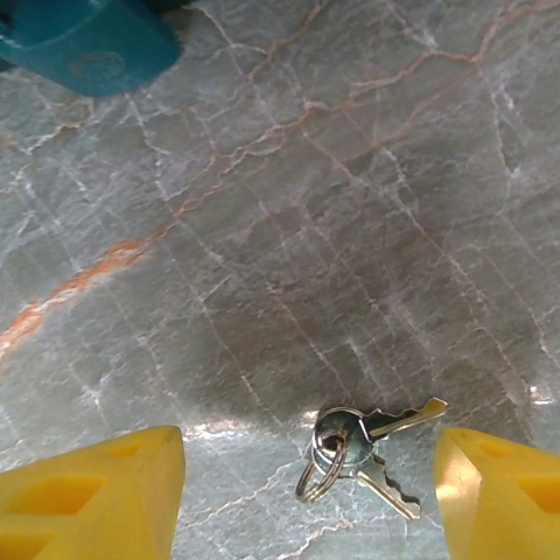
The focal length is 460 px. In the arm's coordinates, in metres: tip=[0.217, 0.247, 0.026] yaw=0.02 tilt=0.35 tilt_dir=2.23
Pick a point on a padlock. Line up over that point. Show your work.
Padlock: pixel (99, 47)
Spot straight below the gripper: (321, 419)
Gap right in the picture ~ -0.036 m
Gap up in the picture ~ 0.078 m
Picture right, in the arm's axes = (cos(yaw), sin(yaw)) = (cos(0.02), sin(0.02)) = (1.000, 0.020)
Picture up, in the arm's axes = (-sin(yaw), cos(yaw)) = (-0.020, 1.000)
Move = gap right * picture right + gap up * picture up = -0.036 * (1.000, 0.020) + 0.078 * (-0.020, 1.000) = (-0.038, 0.077) m
Goal = tip + move = (0.217, 0.247) + (-0.038, 0.077) = (0.179, 0.324) m
Length of the move = sqrt((-0.038)**2 + 0.077**2) = 0.086 m
Lined up before the move (within 0.02 m)? 0.086 >= 0.02, so no
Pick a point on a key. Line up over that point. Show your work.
Key: pixel (379, 425)
Spot straight below the gripper: (321, 419)
Gap right in the picture ~ 0.013 m
Gap up in the picture ~ 0.000 m
Picture right, in the arm's axes = (cos(yaw), sin(yaw)) = (cos(0.02), sin(0.02)) = (1.000, 0.020)
Picture up, in the arm's axes = (-sin(yaw), cos(yaw)) = (-0.020, 1.000)
Move = gap right * picture right + gap up * picture up = 0.013 * (1.000, 0.020) + 0.000 * (-0.020, 1.000) = (0.013, 0.000) m
Goal = tip + move = (0.217, 0.247) + (0.013, 0.000) = (0.230, 0.247) m
Length of the move = sqrt(0.013**2 + 0.000**2) = 0.013 m
Lined up before the move (within 0.02 m)? 0.013 < 0.02, so yes
